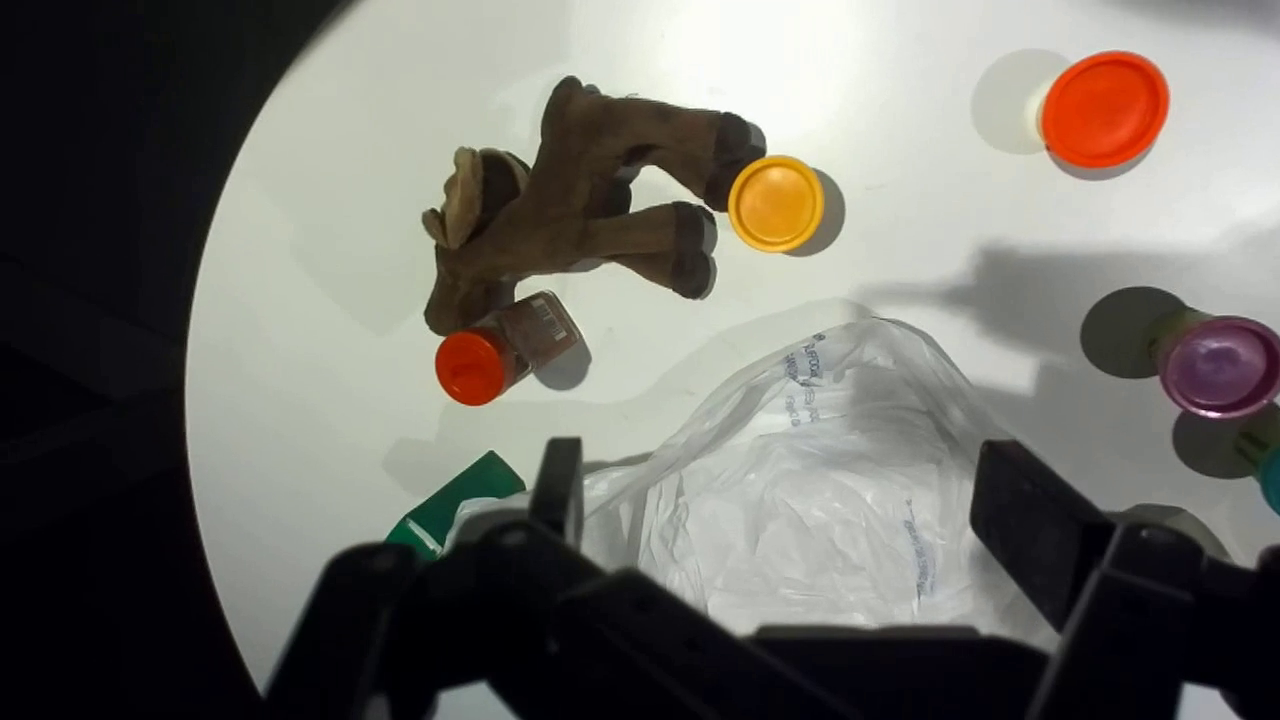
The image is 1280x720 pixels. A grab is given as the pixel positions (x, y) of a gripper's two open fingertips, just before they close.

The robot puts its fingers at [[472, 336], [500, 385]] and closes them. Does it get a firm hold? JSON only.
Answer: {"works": false, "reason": "too_narrow"}

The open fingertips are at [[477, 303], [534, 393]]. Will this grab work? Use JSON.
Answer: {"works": true}

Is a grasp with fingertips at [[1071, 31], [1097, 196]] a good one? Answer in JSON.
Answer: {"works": true}

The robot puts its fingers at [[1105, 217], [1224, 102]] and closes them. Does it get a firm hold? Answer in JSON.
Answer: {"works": false, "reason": "misses"}

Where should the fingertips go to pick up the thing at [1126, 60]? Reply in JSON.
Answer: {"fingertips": [[1094, 186], [1095, 34]]}

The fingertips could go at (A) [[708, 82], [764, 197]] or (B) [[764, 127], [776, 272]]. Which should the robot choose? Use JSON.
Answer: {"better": "B", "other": "finger_hits_object"}

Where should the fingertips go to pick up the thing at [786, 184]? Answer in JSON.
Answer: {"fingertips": [[754, 144], [810, 257]]}

